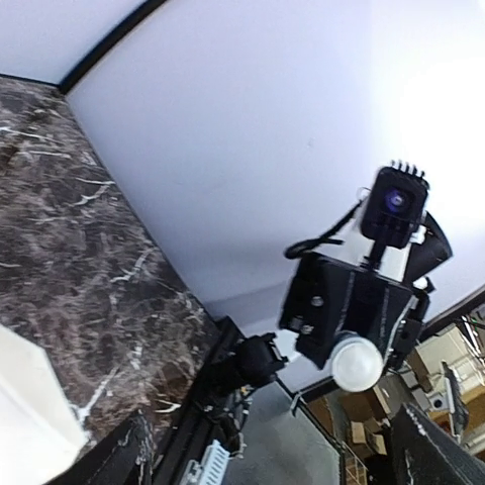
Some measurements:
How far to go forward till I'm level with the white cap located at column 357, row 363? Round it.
0.04m.
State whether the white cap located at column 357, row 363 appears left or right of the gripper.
Right.
